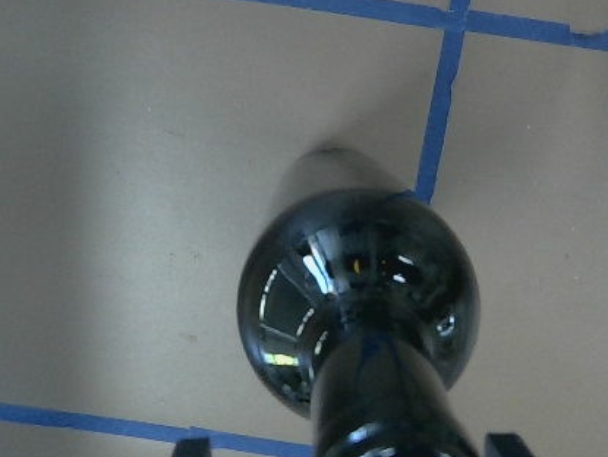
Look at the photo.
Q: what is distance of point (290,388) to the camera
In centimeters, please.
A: Looks like 18.8cm.
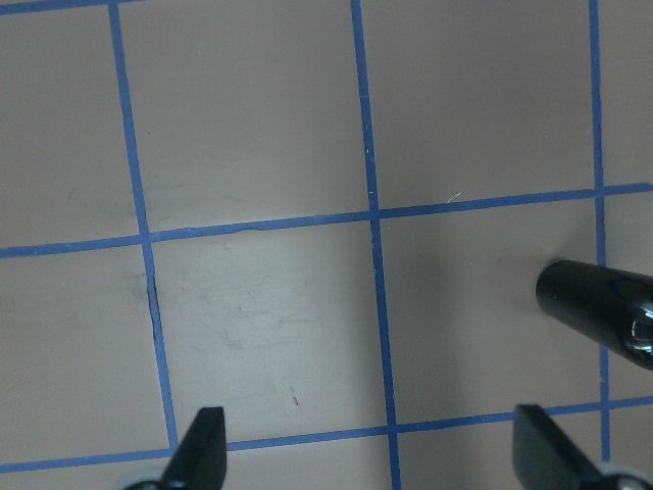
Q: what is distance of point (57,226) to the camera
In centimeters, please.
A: Looks like 48.8cm.
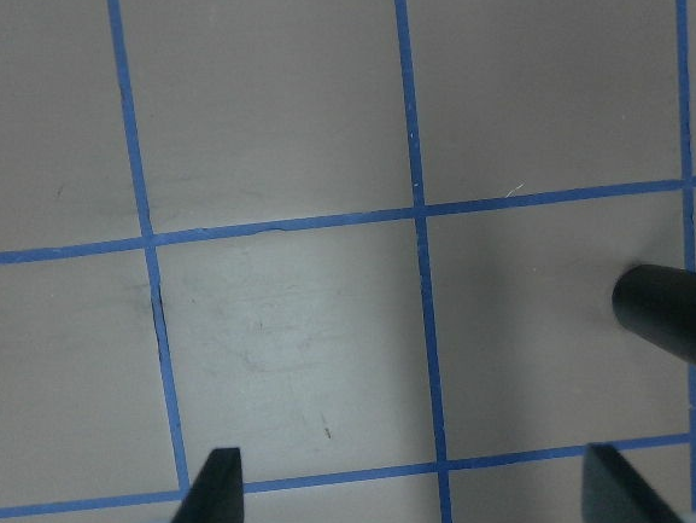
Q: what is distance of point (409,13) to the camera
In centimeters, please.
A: Looks like 47.1cm.
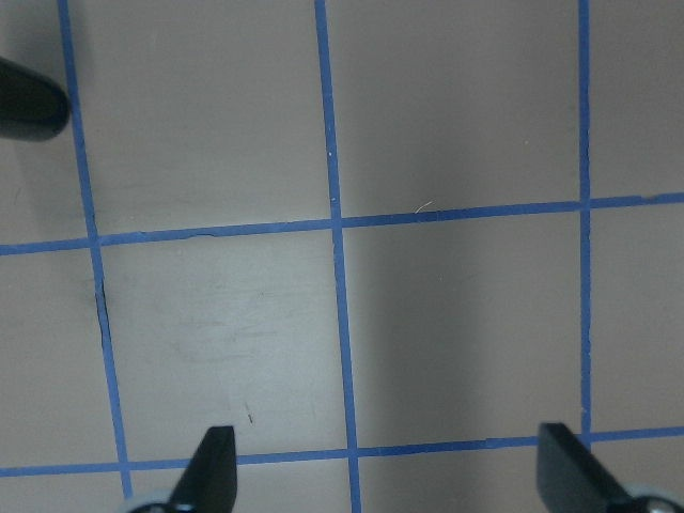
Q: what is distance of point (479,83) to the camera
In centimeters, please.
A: Looks like 46.4cm.
